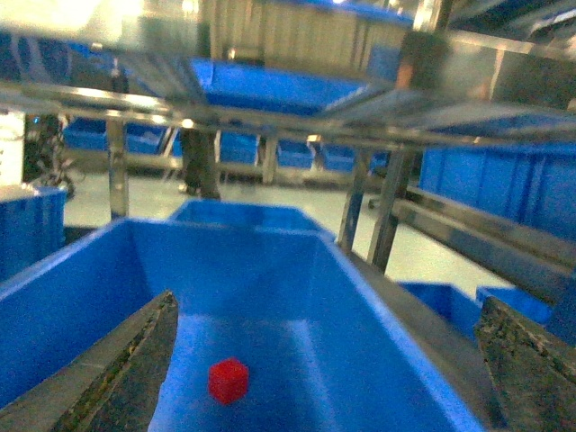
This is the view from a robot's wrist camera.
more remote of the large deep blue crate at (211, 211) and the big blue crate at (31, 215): The large deep blue crate
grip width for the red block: 5.1 cm
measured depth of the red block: 43.8 cm
